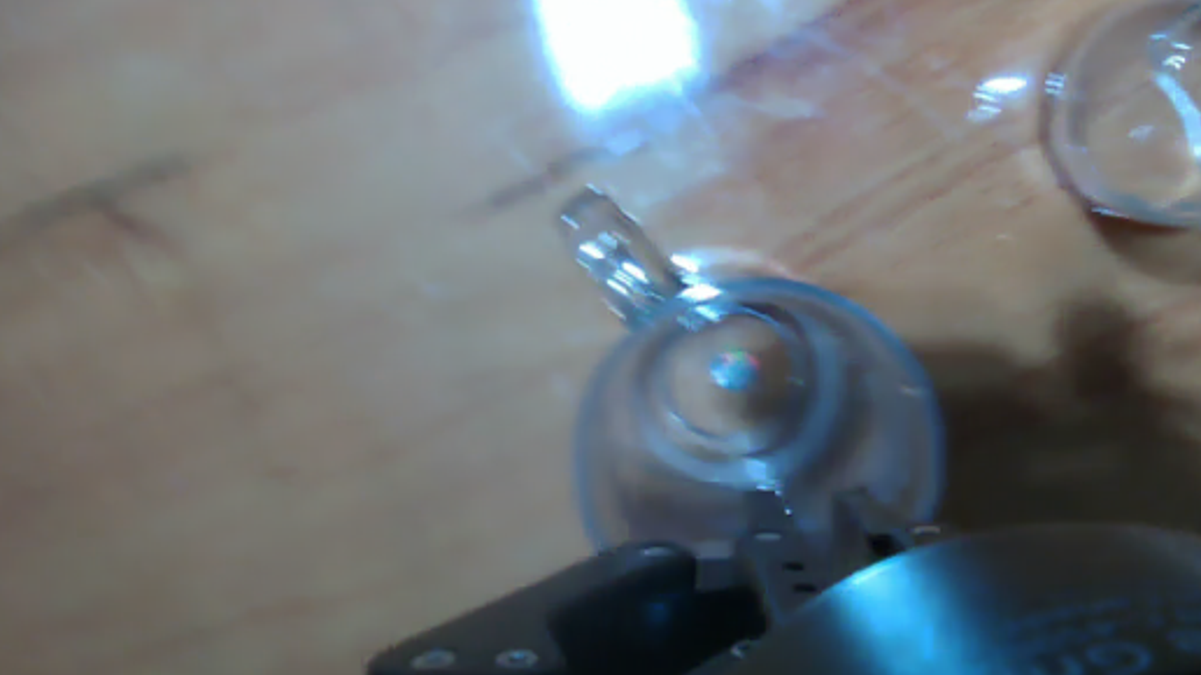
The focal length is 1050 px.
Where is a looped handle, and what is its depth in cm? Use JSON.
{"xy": [629, 268], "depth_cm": 38.9}
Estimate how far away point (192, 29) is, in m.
0.39
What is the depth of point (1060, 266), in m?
0.38
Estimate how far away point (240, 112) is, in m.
0.39
